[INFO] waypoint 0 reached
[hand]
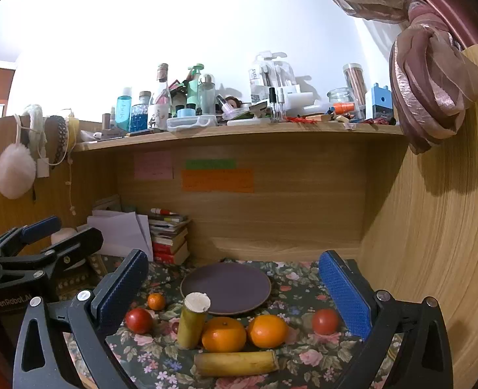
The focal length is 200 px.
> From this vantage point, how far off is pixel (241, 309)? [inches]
Roughly 13.1 inches from the viewpoint.
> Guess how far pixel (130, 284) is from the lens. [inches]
About 3.1 inches from the camera.
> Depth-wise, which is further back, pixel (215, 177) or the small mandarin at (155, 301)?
Pixel (215, 177) is the farther one.
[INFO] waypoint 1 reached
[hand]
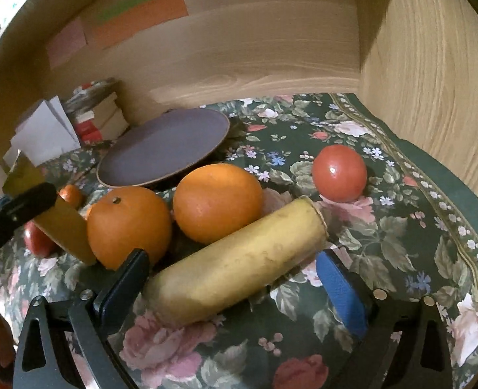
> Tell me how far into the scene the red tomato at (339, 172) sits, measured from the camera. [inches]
Estimated at 5.3 inches.
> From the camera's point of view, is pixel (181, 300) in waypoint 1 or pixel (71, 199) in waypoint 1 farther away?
Pixel (71, 199) in waypoint 1 lies farther out.
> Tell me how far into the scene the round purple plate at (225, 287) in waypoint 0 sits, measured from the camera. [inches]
I'd say 16.6 inches.
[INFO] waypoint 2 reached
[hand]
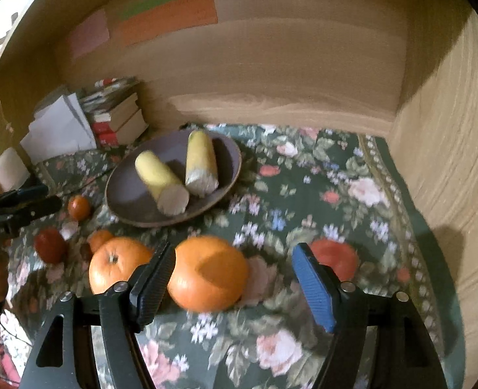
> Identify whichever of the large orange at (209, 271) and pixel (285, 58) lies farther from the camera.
It would be pixel (285, 58).
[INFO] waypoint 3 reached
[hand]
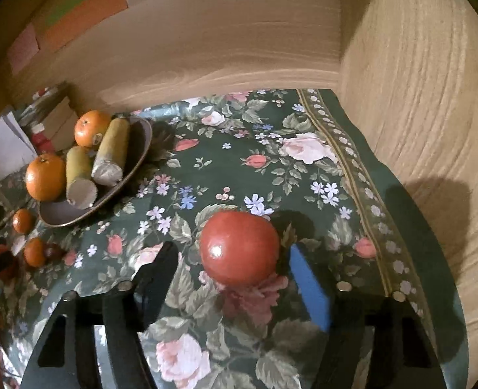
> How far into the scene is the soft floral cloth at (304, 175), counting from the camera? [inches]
About 6.8 inches from the camera.
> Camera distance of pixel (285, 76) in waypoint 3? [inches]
Around 10.8 inches.
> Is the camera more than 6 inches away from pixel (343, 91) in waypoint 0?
yes
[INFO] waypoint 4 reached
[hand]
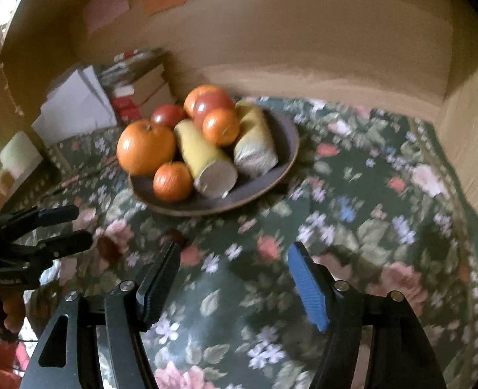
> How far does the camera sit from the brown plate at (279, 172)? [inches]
The depth is 6.8 inches.
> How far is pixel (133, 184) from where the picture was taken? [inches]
Its depth is about 7.6 inches.
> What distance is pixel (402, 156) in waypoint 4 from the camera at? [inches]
I'd estimate 7.6 inches.
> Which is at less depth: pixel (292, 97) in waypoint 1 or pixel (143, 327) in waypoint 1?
pixel (143, 327) in waypoint 1
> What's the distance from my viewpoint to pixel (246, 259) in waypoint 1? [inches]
It's roughly 3.7 inches from the lens.
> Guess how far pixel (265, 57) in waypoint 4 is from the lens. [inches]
Looks like 10.4 inches.
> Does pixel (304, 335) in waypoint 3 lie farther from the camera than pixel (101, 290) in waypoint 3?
no
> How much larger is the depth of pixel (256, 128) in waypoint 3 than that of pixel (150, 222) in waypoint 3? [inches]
by 3.3 inches
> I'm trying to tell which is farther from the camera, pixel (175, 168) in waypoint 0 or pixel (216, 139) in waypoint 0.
I'd go with pixel (175, 168) in waypoint 0.
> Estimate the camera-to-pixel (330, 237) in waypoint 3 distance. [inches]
Close to 5.3 inches.
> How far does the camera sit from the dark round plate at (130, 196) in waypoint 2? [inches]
Close to 9.7 inches.
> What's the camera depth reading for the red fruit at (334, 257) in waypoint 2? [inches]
Looks like 5.2 inches.
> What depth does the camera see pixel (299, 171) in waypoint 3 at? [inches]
About 6.9 inches from the camera.
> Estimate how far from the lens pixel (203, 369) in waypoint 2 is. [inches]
About 4.2 inches.
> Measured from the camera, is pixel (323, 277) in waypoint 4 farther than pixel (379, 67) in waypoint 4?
no
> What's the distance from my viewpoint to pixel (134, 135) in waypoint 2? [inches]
15.0 inches from the camera.
